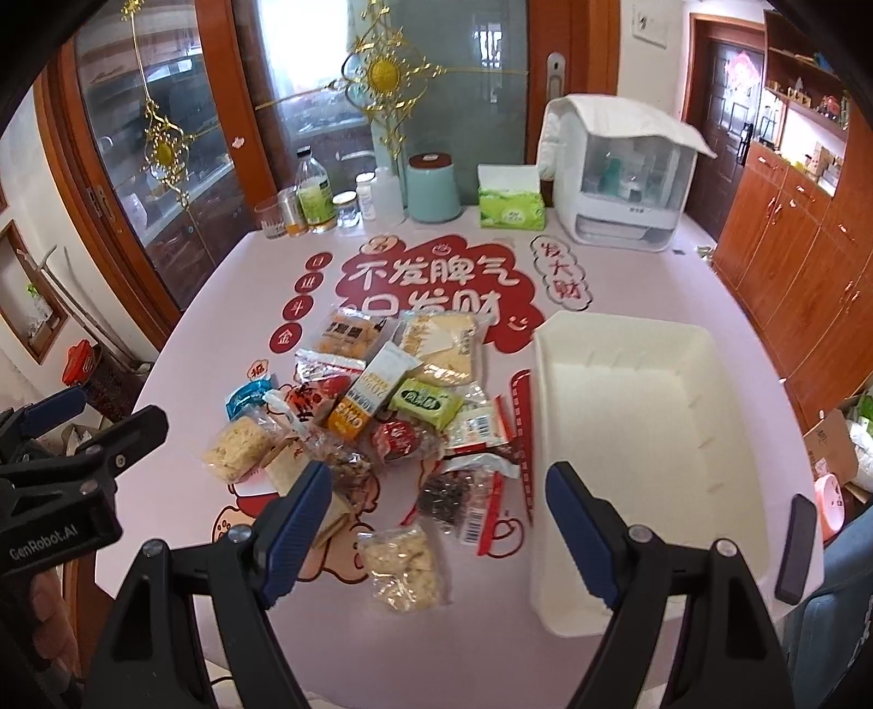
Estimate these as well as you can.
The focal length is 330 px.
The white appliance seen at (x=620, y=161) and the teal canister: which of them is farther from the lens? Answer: The teal canister
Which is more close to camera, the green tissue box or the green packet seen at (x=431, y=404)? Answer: The green packet
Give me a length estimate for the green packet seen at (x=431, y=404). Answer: 6.7 cm
